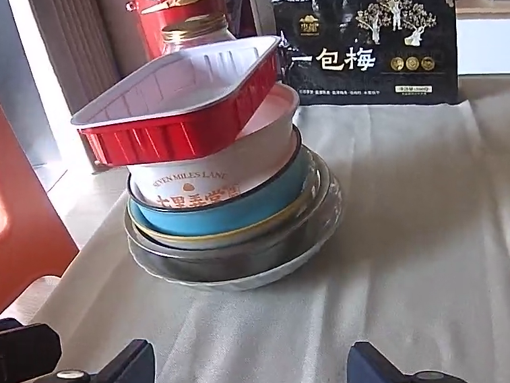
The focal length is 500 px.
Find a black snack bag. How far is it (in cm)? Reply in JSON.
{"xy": [372, 42], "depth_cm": 60.2}
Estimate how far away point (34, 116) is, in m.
1.622
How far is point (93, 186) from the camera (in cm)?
153.7
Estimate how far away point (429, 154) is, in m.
0.517
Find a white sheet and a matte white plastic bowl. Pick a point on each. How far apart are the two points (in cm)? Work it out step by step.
White sheet: at (477, 261), depth ~ 37.5 cm
Matte white plastic bowl: at (260, 152), depth ~ 33.6 cm
Gap across the image ~ 19.2 cm
Depth gap = 37.5 - 33.6 = 3.9 cm
Straight-line distance = sqrt(gap across the image**2 + depth gap**2) = sqrt(19.2**2 + 3.9**2) = 19.6 cm
